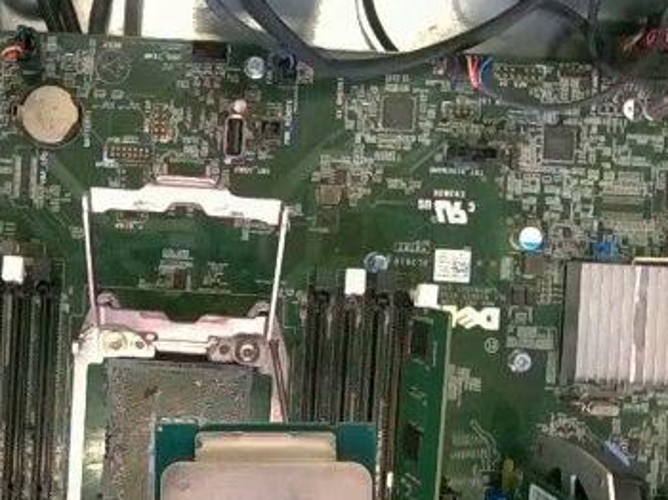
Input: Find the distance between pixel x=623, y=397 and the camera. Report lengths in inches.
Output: about 11.4 in
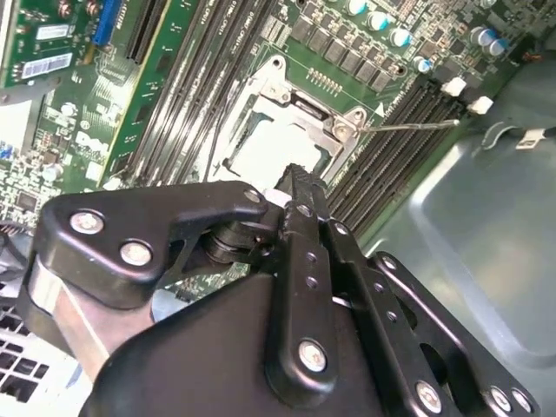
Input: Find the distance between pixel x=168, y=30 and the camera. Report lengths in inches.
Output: about 6.2 in
